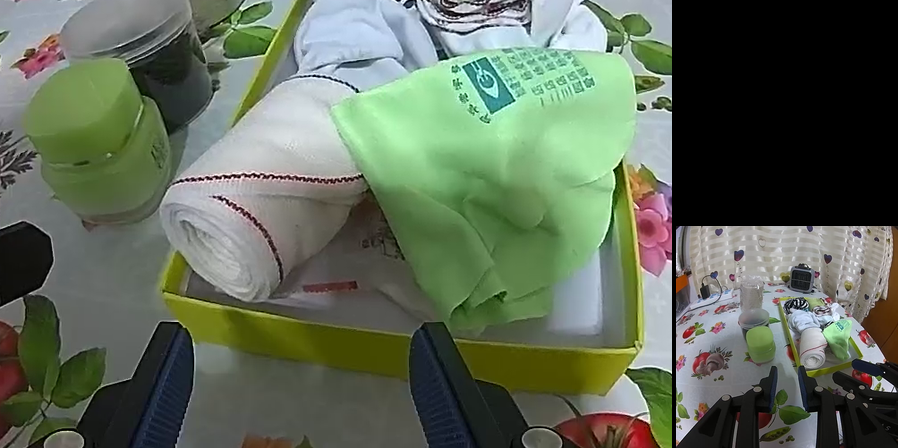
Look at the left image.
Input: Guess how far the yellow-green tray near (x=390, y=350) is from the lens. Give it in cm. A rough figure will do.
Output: Estimated at 16 centimeters.
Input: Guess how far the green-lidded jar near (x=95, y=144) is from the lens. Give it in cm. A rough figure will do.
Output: Estimated at 21 centimeters.
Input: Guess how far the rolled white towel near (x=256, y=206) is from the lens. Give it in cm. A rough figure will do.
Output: Estimated at 15 centimeters.
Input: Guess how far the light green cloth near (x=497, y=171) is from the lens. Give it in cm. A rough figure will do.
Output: Estimated at 16 centimeters.
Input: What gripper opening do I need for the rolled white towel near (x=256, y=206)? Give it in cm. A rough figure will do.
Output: Probably around 6 centimeters.
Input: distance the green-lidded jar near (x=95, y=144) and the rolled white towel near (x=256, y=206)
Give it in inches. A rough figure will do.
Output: roughly 4 inches
